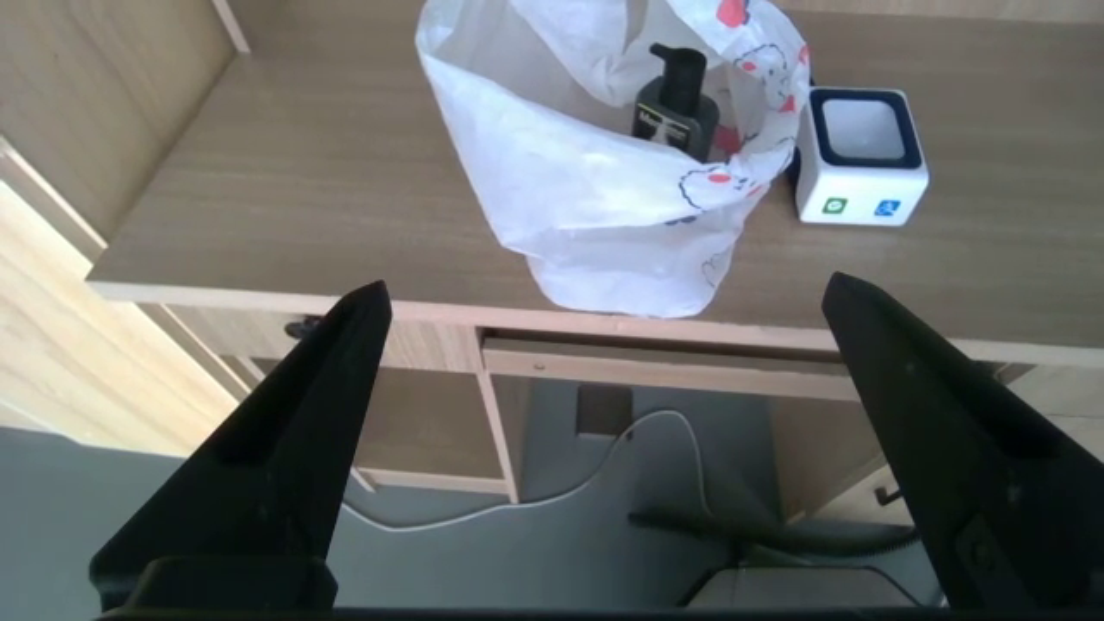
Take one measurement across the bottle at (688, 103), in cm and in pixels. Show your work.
Real size ≈ 6.3 cm
Edge pixels: (640, 91), (717, 110)
Size in the image = √((717 − 640)² + (110 − 91)²) = 79 px
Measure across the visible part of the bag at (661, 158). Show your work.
Real size ≈ 22.0 cm
Edge pixels: (461, 158), (789, 158)
Size in the image = 789 − 461 = 328 px
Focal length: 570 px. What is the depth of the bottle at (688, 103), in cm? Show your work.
Depth = focal length × real size ÷ size in the image = 570 × 6.3 ÷ 79 = 45.5 cm
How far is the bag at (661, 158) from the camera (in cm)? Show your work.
Depth = focal length × real size ÷ size in the image = 570 × 22.0 ÷ 328 = 38.2 cm
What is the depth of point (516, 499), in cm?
104.9
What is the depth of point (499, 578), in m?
1.012
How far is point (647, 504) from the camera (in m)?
1.078
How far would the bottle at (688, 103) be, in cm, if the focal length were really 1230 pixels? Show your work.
Depth = focal length × real size ÷ size in the image = 1230 × 6.3 ÷ 79 = 98.1 cm
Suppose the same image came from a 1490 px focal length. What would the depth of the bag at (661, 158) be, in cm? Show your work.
Depth = focal length × real size ÷ size in the image = 1490 × 22.0 ÷ 328 = 99.9 cm
